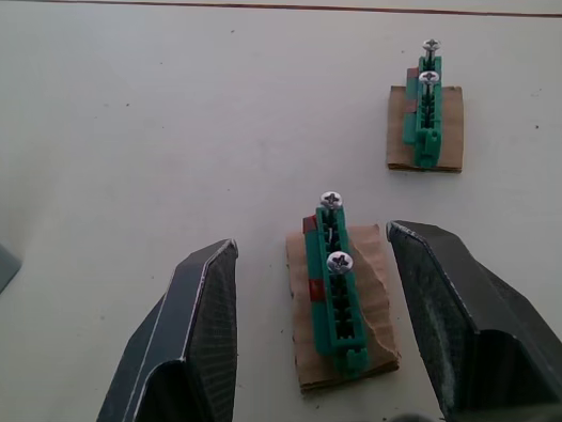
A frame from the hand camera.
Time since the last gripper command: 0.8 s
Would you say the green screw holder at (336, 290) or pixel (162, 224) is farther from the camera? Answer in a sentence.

Between the green screw holder at (336, 290) and pixel (162, 224), the more distant from the lens is pixel (162, 224).

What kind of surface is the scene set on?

A pale, flat tabletop with small specks

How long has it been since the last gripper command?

It has been 0.8 s since the last gripper command.

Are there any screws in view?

Yes, there are screws in view.

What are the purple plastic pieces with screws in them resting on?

The plastic pieces are green, not purple, and they rest on pieces of brown cardboard.

